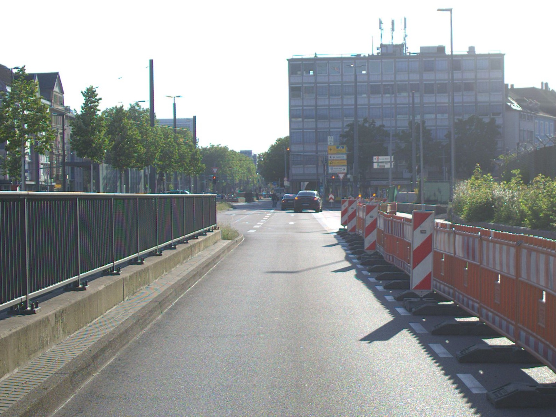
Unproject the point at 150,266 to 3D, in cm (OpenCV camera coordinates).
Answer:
(-181, 81, 1693)

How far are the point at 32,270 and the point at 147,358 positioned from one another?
1.51 m

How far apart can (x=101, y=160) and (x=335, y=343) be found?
4945cm

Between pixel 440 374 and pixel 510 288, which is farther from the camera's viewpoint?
pixel 510 288

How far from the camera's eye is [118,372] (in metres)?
9.96

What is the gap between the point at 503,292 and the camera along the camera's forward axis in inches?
465

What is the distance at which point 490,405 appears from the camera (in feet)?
27.6

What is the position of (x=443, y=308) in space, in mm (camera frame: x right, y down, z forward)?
(2053, 1235, 14752)

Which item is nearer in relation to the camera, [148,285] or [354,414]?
[354,414]

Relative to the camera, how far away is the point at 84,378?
8992 millimetres

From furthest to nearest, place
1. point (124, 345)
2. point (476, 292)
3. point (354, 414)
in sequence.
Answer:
point (476, 292) → point (124, 345) → point (354, 414)

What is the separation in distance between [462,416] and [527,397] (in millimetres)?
497

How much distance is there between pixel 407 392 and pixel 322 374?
1.13m

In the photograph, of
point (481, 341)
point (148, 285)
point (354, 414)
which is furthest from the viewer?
point (148, 285)

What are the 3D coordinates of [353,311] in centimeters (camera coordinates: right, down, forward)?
(97, 132, 1533)

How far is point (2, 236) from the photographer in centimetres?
907

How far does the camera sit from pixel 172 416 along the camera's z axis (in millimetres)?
8106

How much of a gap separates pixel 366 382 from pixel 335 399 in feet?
2.73

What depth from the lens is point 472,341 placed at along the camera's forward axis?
39.8 ft

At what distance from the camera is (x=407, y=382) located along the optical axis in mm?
9560

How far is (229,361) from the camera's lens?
10.5 metres

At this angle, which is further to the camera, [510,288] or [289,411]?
[510,288]

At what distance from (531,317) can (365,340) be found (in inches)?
91.2
